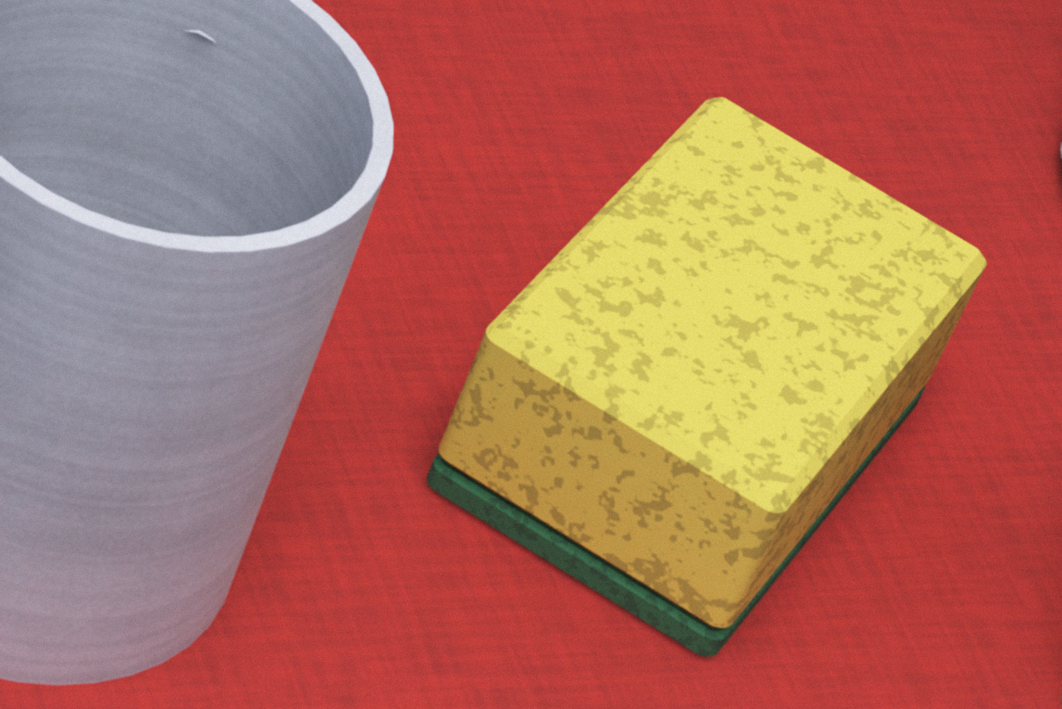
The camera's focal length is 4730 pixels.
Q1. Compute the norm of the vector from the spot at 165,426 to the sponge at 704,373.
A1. About 11.1 cm.

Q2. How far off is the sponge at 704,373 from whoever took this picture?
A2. About 75.9 cm.

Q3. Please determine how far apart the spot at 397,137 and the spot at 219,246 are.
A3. About 18.0 cm.

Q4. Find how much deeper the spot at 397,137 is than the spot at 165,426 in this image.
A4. About 15.5 cm.

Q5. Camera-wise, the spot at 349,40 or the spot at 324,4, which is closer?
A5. The spot at 349,40.

